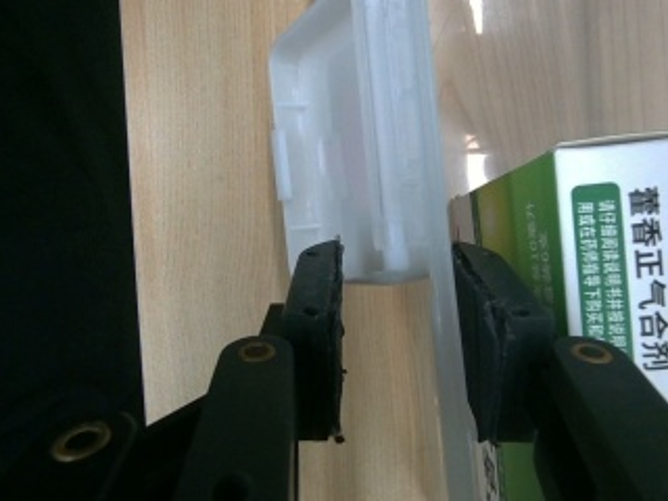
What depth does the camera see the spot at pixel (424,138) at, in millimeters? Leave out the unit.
82
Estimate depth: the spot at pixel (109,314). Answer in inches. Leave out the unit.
9
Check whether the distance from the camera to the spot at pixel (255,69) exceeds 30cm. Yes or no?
no
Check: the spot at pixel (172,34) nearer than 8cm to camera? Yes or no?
no
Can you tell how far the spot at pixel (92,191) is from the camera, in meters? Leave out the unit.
0.24
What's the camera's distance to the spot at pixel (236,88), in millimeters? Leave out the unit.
182
